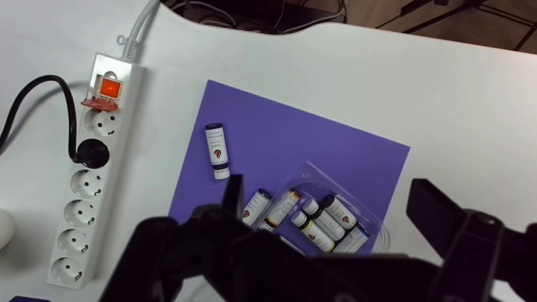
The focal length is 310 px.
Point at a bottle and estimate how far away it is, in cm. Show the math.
Location: (308, 227)
Opposite edges: (294, 214), (332, 250)
Span in pixels = √((332 - 294)² + (250 - 214)²) = 52 px
Actual span ≈ 8.1 cm
Distance from the camera = focal length · actual span / span in pixels = 310 · 8.1 / 52 = 48.3 cm
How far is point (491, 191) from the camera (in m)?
0.507
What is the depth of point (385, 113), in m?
0.467
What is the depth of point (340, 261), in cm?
9.4
